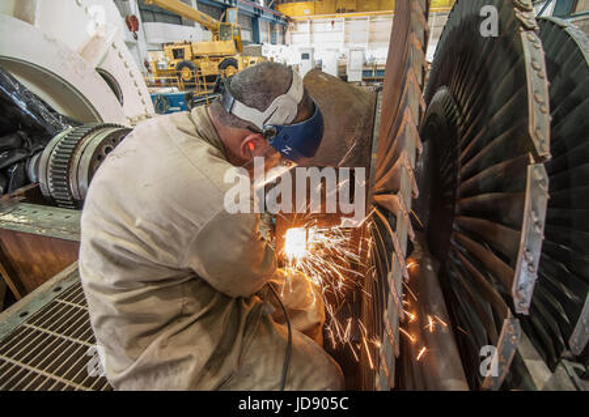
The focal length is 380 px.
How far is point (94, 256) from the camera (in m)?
0.946
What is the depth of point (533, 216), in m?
0.616
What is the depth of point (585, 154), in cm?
99.3
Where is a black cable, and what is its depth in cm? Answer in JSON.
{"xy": [289, 339], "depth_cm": 114.8}
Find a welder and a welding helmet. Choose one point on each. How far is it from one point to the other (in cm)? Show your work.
Welder: pixel (203, 251), depth ≈ 93.5 cm
Welding helmet: pixel (280, 120), depth ≈ 102.8 cm
Difference in the image plane ≈ 39.6 cm
Depth difference = 102.8 − 93.5 = 9.3 cm
Straight-line distance = √(difference in the image plane² + depth difference²) = √(39.6² + 9.3²) = 40.7 cm
